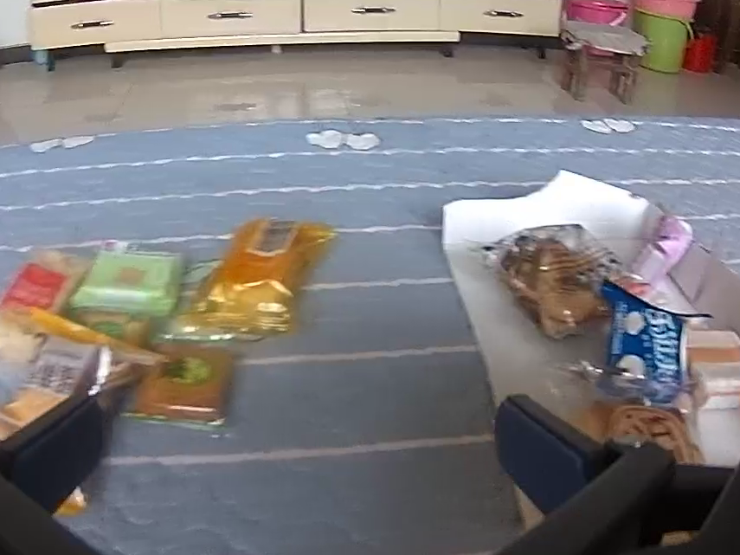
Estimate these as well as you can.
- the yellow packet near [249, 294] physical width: 1.8 inches
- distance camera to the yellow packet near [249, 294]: 13.6 inches
